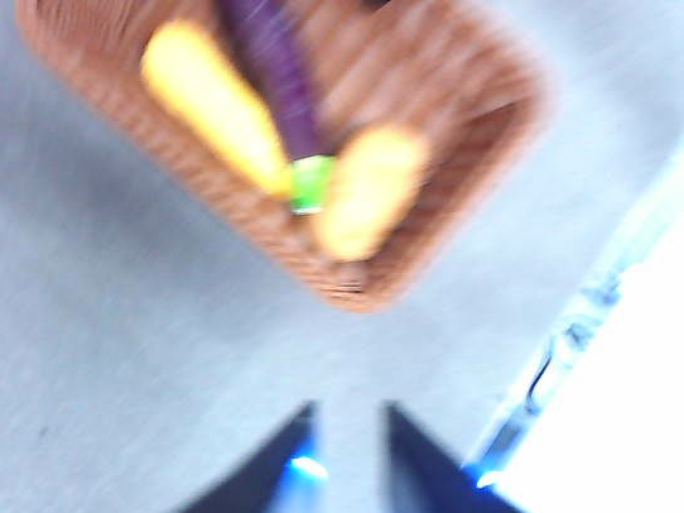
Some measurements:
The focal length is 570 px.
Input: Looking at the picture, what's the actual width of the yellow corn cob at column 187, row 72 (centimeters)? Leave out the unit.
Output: 5.0
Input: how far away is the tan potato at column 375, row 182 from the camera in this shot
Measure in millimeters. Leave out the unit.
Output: 385
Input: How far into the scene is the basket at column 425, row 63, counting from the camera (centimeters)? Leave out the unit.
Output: 42.8
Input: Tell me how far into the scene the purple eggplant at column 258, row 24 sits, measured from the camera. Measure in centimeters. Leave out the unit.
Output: 39.0
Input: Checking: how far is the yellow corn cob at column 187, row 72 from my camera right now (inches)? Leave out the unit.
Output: 14.9
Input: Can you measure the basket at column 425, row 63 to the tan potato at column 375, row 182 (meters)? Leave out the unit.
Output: 0.113
